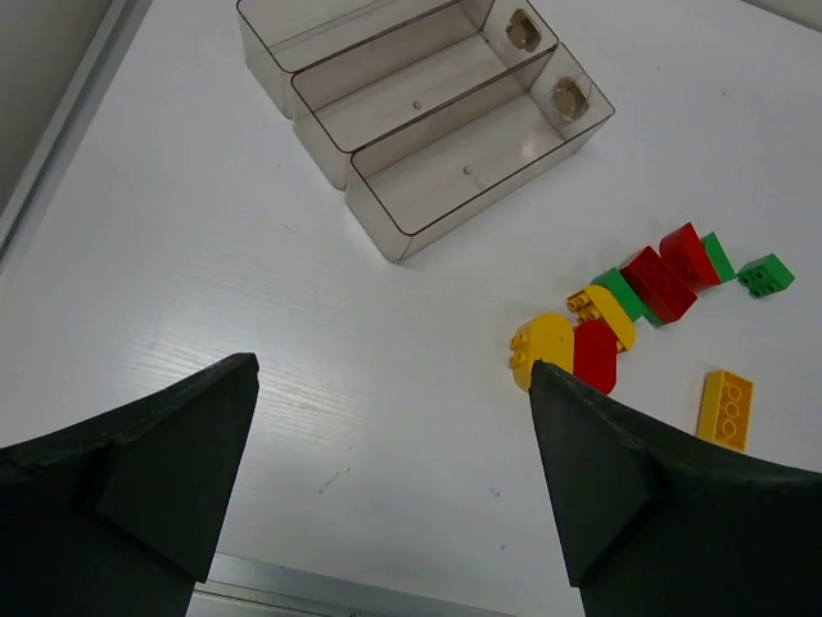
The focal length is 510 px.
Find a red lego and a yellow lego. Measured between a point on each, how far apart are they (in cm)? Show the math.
Red lego: at (669, 298), depth ≈ 43.3 cm
Yellow lego: at (543, 339), depth ≈ 39.9 cm
Gap across the image ≈ 12.3 cm
Depth gap = 43.3 − 39.9 = 3.4 cm
Distance = √(gap across the image² + depth gap²) = √(12.3² + 3.4²) = 12.8 cm
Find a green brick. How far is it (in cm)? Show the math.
Position in the image: (766, 277)
Opposite edges: (756, 259), (774, 294)
Apparent size = √((774 − 756)² + (294 − 259)²) = 39 px
True size ≈ 3.7 cm
Distance from the camera = focal length × true size / apparent size = 510 × 3.7 / 39 = 48.4 cm
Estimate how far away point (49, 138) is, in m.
0.402
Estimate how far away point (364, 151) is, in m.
0.378
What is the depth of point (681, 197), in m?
0.502
